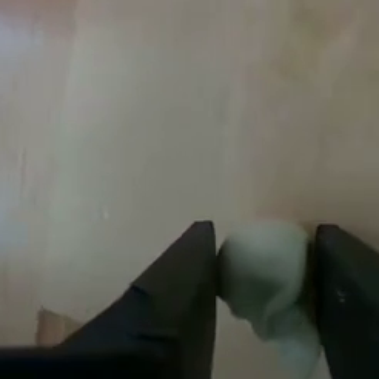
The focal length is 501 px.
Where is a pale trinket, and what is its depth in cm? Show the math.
Location: (265, 276)
Edges: (227, 304), (306, 298)
Span in pixels = √((306 - 227)² + (304 - 298)²) = 79 px
Physical span ≈ 1.7 cm
Distance = focal length · physical span / span in pixels = 501 · 1.7 / 79 = 10.8 cm
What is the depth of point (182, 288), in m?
0.074
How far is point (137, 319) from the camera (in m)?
0.065
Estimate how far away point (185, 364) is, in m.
0.062
